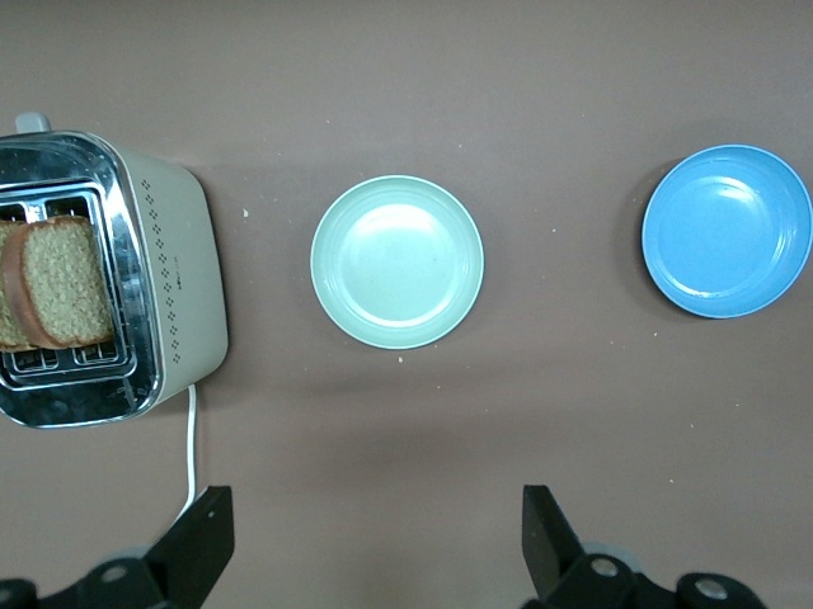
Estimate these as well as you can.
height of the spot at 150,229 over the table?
6.2 inches
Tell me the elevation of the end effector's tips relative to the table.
17.1 inches
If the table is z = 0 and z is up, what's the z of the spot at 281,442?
0.0 inches
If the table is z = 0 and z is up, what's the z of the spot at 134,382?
7.1 inches
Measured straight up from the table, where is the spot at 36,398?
7.2 inches
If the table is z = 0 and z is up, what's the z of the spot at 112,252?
7.1 inches
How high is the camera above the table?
23.3 inches
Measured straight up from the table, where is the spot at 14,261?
9.1 inches
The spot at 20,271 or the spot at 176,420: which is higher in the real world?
the spot at 20,271
